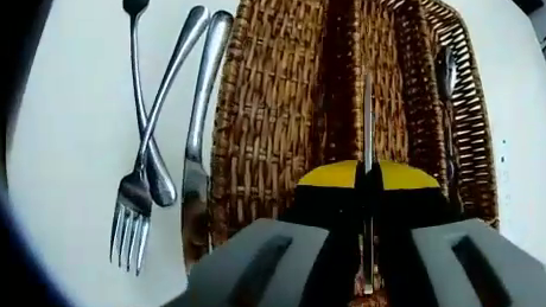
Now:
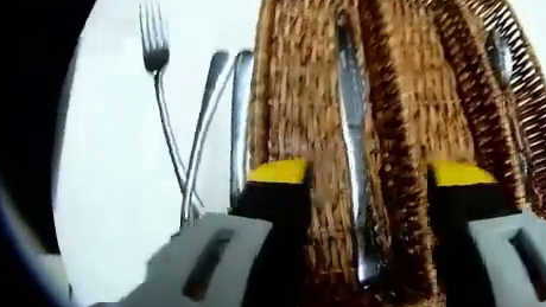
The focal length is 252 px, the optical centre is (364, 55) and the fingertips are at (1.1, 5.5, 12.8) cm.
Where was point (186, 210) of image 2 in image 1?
[142, 153]
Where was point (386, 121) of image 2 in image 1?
[337, 103]
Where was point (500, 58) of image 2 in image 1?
[447, 73]
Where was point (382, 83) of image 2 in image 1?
[340, 69]
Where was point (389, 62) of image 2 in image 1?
[350, 52]
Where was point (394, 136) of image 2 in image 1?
[343, 119]
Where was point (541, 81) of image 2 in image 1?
[480, 102]
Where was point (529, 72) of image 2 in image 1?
[471, 92]
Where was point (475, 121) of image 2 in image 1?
[413, 122]
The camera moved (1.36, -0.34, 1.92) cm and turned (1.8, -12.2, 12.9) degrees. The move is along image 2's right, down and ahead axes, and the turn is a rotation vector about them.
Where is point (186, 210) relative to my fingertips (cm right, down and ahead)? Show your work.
Same point in image 1: (142, 153)
Lens distortion: significant, but it mostly cancels in the depth
Without the rotation = (142, 153) rotated by (-1.8, 12.2, -12.9) degrees = (244, 184)
Parallax in x = 244 - 186 = 58 px
Pixels from centre = 244 - 364 = -120 px
Depth = (focal length * move right - pixels from centre * move ahead) / parallax = (252 * 1.36 - (-120) * 1.92) / 58 = (342.72 - (-230.4)) / 58 = 573.12 / 58 = 9.9 cm
Right of the camera ~ -10.6 cm
Down from the camera ~ 9.3 cm
Offset = (right, down, depth) - fingertips = (-10.6, 9.3, 9.9) - (1.1, 5.5, 12.8) = (-11.7, 3.8, -2.9) cm
Is that point where the fingertips would close? no
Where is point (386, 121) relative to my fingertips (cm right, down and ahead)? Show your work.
Same point in image 1: (337, 103)
Lens distortion: small
Without the rotation = (337, 103) rotated by (-1.8, 12.2, -12.9) degrees = (403, 110)
Parallax in x = 403 - 386 = 17 px
Pixels from centre = 403 - 364 = 39 px
Depth = (focal length * move right - pixels from centre * move ahead) / parallax = (252 * 1.36 - 39 * 1.92) / 17 = (342.72 - 74.88) / 17 = 267.84 / 17 = 15.8 cm
Right of the camera ~ 1.4 cm
Down from the camera ~ 4.3 cm
Offset = (right, down, depth) - fingertips = (1.4, 4.3, 15.8) - (1.1, 5.5, 12.8) = (0.3, -1.2, 3.0) cm
Is that point where the fingertips would close? no
